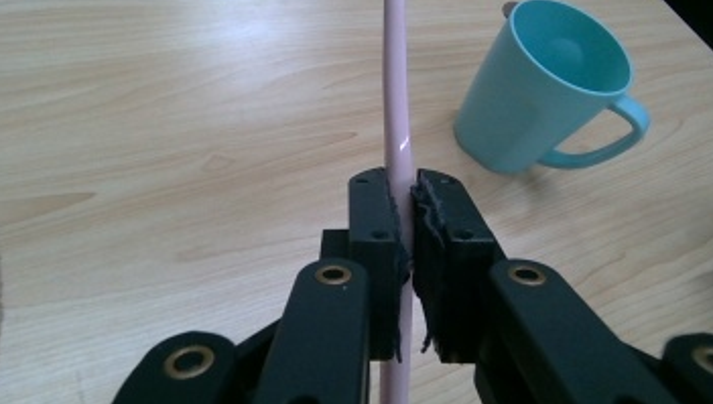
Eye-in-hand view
The spot at pixel (299, 311) and the spot at pixel (472, 130): which of them is farther from the lens?
the spot at pixel (472, 130)
What's the 3D distance the spot at pixel (124, 49) to the spot at pixel (366, 228) (inches)?
12.0 inches
Length of the straight line joining the spot at pixel (472, 130) and the spot at pixel (338, 216) (inches)?
4.8 inches
Say whether the spot at pixel (124, 49) is located less than 20 inches from the camera that shot this. True or false?
true
How far back from the lens is the spot at pixel (366, 228) (inches)?
3.2 inches
